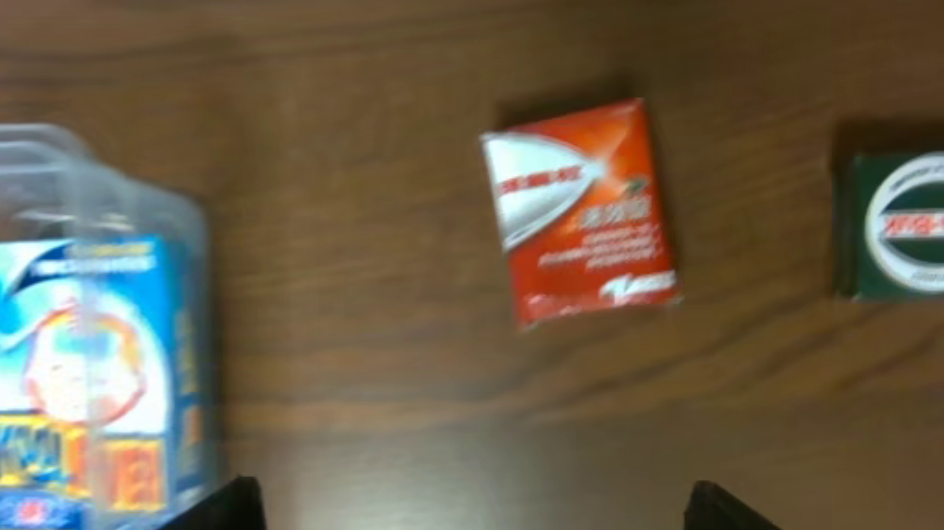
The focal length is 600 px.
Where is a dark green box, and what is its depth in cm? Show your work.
Pixel: (926, 218)
Endpoints: (925, 154), (927, 298)
Size in the image = √((927 − 925)² + (298 − 154)²) = 144 px
Physical size ≈ 5.9 cm
Distance = focal length × physical size ÷ size in the image = 600 × 5.9 ÷ 144 = 24.6 cm
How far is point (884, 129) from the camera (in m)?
0.268
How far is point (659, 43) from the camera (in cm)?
27.8
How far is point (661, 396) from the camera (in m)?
0.283
